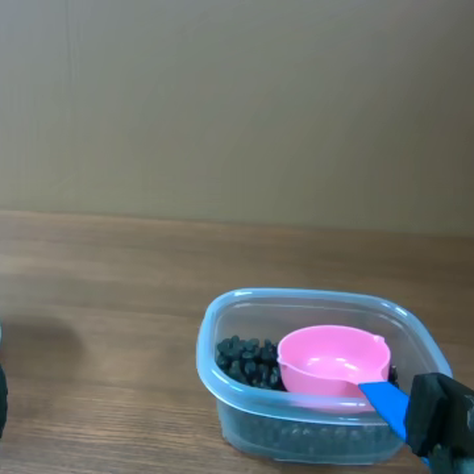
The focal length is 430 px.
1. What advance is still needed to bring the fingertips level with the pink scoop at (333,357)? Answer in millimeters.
approx. 175mm
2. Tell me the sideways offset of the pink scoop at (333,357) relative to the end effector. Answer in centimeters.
8.6cm right
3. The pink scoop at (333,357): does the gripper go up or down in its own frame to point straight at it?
down
